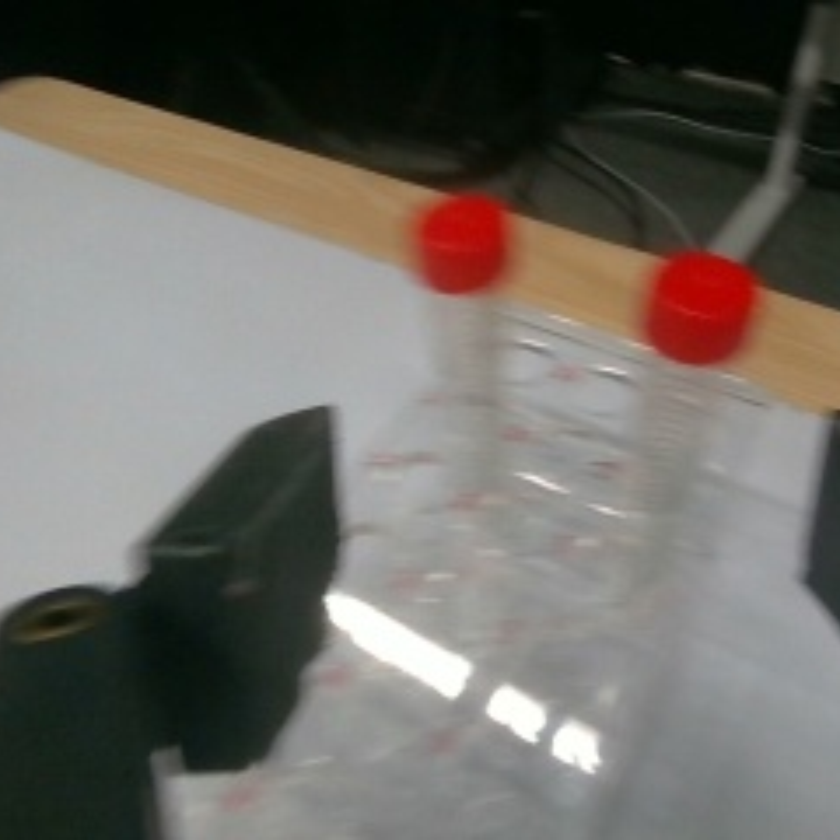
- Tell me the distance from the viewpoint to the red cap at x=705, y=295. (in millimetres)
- 132 millimetres.
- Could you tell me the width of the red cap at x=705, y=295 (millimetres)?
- 17 millimetres.
